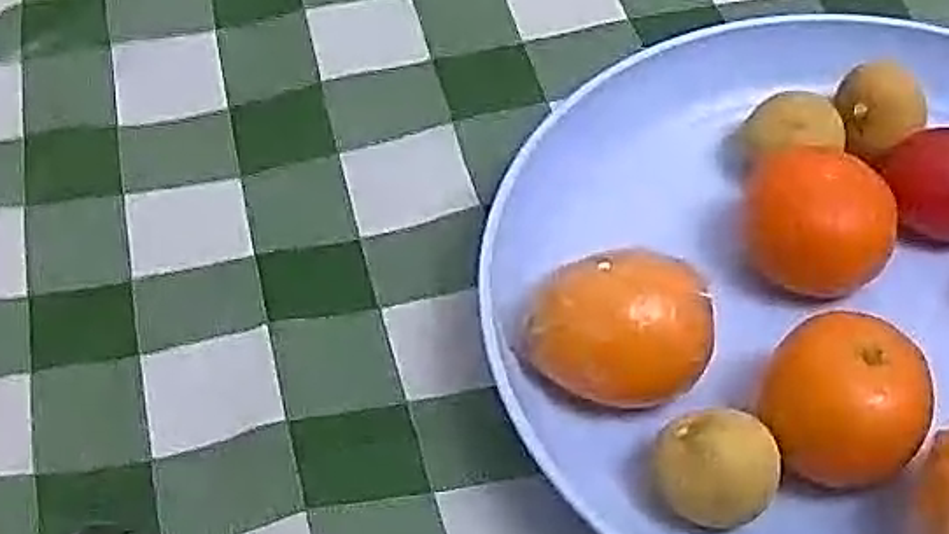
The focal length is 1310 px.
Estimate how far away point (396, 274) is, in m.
0.327
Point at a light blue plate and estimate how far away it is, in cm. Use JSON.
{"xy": [634, 160], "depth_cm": 33.6}
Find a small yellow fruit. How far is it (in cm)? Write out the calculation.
Pixel: (711, 461)
Endpoints: (652, 469), (780, 469)
Apparent size = 780 - 652 = 128 px
Real size ~ 2.6 cm
Depth = focal length * real size / apparent size = 1310 * 2.6 / 128 = 26.6 cm
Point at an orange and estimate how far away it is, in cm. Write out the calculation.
Pixel: (848, 389)
Endpoints: (820, 485), (870, 318)
Apparent size = sqrt((870 - 820)**2 + (485 - 318)**2) = 174 px
Real size ~ 3.7 cm
Depth = focal length * real size / apparent size = 1310 * 3.7 / 174 = 27.9 cm
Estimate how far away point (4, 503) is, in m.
0.267
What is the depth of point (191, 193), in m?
0.341
